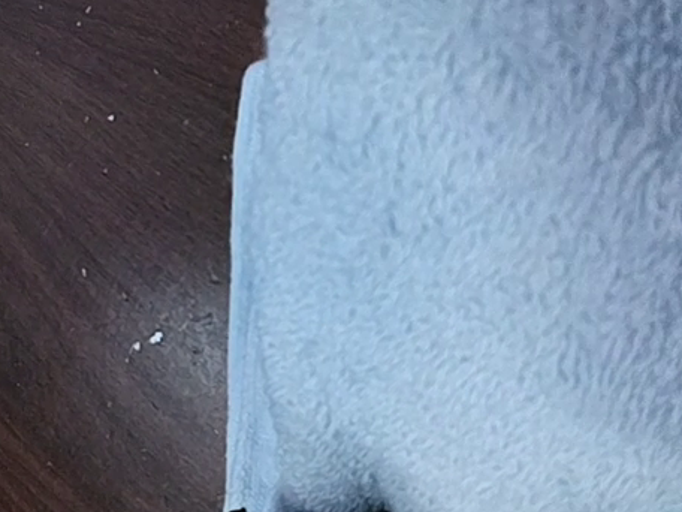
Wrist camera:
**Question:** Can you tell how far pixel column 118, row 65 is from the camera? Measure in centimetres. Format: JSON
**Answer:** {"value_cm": 14}

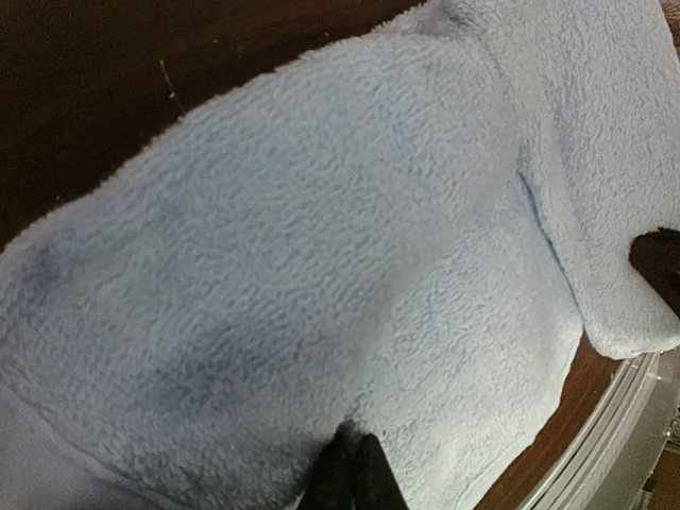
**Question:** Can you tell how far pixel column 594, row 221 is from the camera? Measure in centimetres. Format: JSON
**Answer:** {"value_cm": 11}

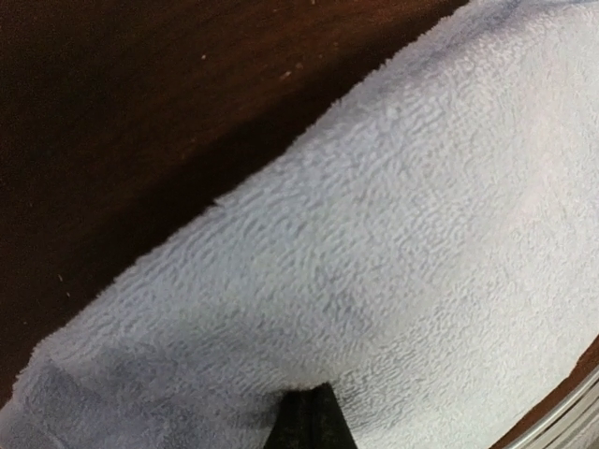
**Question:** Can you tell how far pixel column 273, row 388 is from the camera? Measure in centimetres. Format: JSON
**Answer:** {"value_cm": 8}

